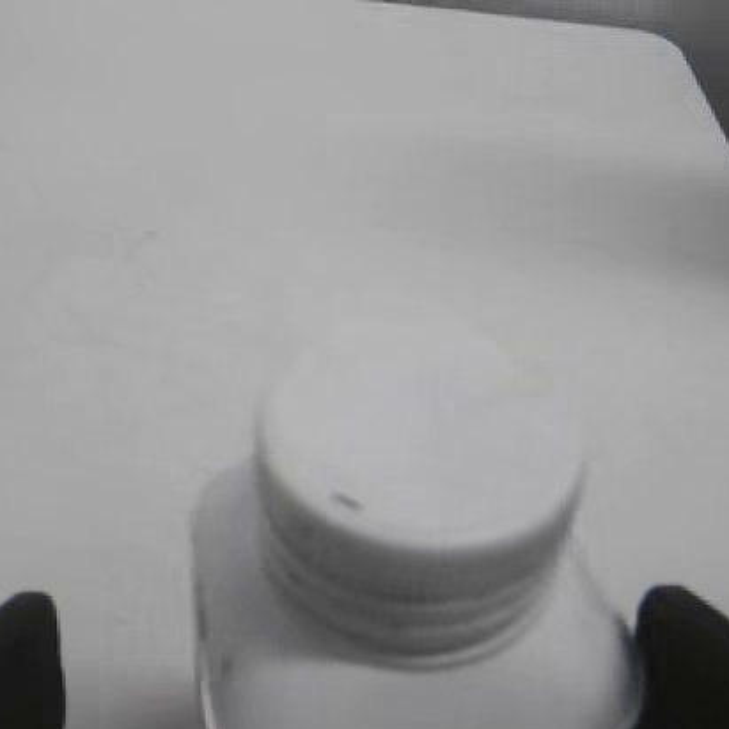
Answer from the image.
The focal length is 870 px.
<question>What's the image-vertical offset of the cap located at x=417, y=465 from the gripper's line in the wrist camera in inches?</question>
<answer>Moving 1.3in up aligns it.</answer>
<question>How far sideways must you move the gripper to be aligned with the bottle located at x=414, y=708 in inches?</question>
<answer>Close to 0.3in to the right.</answer>
